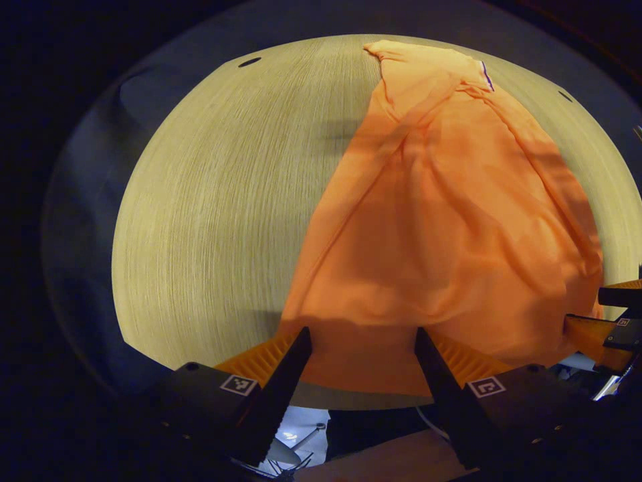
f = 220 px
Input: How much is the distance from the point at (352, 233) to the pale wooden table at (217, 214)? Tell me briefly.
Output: My estimate is 12.6 centimeters.
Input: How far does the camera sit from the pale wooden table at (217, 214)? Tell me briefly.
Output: The pale wooden table at (217, 214) sits about 18.3 centimeters away.
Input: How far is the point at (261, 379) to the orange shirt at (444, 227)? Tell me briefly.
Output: About 15.9 centimeters.
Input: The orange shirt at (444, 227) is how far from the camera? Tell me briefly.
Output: 13.6 centimeters.
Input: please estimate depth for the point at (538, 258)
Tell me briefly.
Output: It's about 10.7 centimeters away.
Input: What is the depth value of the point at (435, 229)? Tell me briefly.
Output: It's roughly 13.6 centimeters from the lens.
